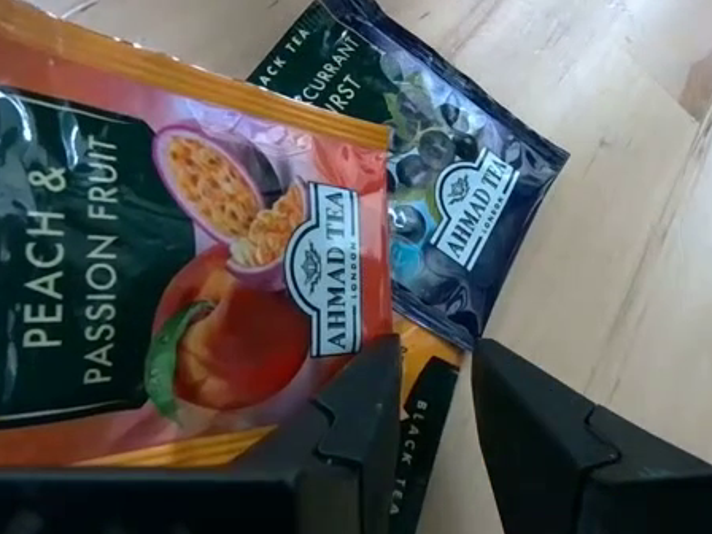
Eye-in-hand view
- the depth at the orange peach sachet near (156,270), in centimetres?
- The orange peach sachet near (156,270) sits about 7.9 cm away.
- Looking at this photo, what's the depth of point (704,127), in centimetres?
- Maybe 15.7 cm.
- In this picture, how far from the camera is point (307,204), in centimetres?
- Point (307,204) sits about 9.4 cm away.
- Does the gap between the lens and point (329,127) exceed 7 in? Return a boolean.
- False
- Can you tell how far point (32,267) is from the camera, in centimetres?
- The camera is 7.1 cm from point (32,267).
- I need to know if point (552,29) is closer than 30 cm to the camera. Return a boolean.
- True
